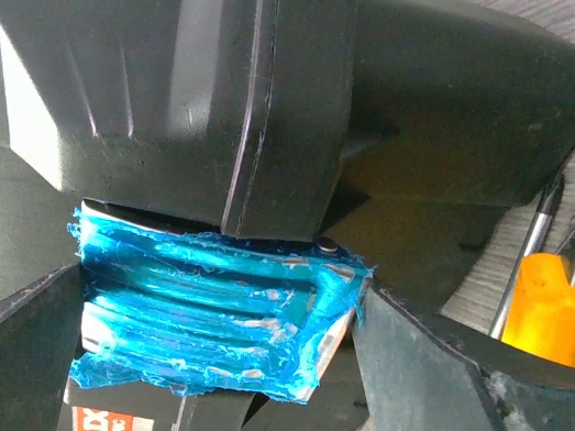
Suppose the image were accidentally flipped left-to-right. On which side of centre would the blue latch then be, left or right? right
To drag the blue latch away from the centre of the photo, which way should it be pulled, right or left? left
